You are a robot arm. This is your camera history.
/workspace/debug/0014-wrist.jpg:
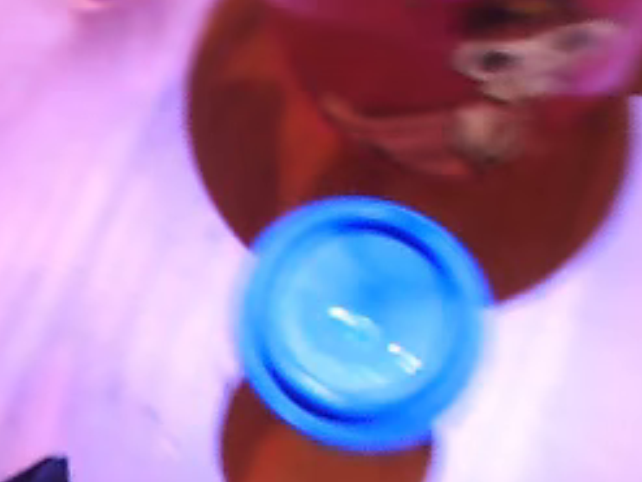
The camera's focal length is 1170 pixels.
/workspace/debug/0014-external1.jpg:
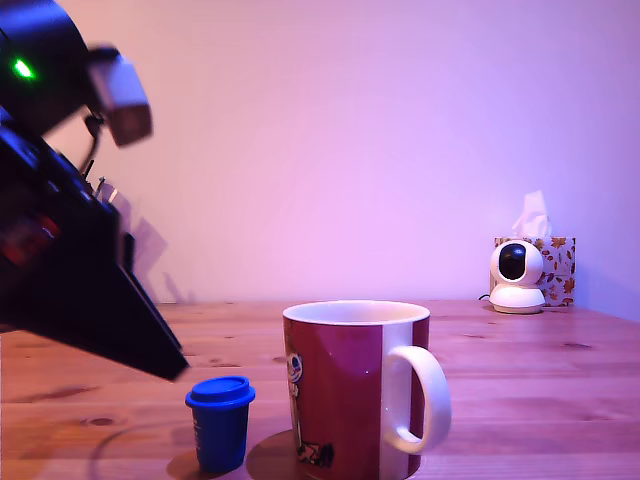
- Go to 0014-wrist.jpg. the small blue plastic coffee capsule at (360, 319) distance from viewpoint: 6.2 in
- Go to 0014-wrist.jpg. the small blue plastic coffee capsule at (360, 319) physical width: 1.3 in
